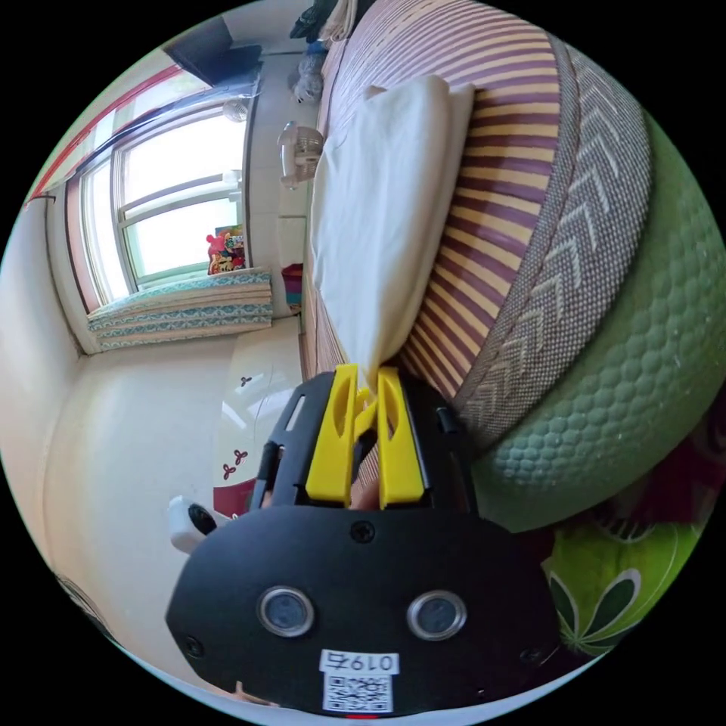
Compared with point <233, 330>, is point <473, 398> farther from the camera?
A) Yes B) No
B) No
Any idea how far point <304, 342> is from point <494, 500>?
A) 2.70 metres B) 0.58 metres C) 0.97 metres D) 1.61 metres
D) 1.61 metres
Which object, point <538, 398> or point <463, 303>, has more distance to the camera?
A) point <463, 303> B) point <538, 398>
A) point <463, 303>
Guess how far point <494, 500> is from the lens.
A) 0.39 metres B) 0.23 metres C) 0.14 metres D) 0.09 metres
D) 0.09 metres
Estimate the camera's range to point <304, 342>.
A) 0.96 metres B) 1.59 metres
B) 1.59 metres
